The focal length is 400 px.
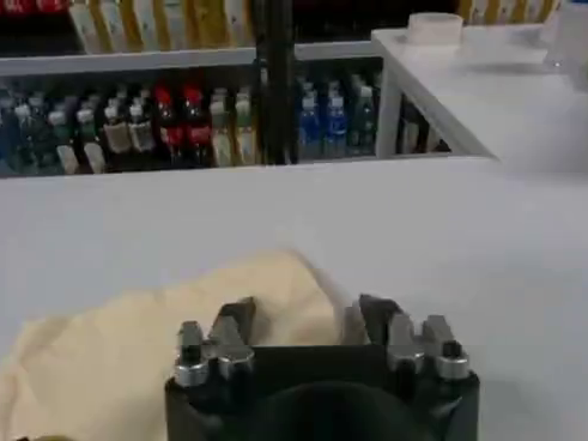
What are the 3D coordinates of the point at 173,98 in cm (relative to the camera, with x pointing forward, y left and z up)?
(110.2, 33.3, 33.4)

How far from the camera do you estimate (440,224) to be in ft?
0.962

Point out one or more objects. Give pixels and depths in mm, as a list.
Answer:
- clothes (116, 349): 210 mm

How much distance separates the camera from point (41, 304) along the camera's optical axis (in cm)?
23.7

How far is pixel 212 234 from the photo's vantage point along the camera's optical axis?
0.288 m

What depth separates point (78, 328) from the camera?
0.726 feet

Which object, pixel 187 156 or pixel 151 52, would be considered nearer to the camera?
pixel 151 52

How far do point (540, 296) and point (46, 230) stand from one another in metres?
0.342

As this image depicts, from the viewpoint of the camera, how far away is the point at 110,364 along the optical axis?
20.2 cm

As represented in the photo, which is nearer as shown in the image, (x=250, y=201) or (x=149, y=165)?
(x=250, y=201)

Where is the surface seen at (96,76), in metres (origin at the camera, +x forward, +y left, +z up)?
(1.224, 0.605, 0.441)

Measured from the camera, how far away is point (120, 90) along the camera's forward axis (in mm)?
1210

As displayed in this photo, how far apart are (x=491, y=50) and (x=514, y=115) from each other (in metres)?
0.308

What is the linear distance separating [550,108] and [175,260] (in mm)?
479

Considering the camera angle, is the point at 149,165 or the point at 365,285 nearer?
the point at 365,285

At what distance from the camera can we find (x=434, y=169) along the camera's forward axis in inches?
14.18

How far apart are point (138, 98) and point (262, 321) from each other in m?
1.080

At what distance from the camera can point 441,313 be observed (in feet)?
0.740
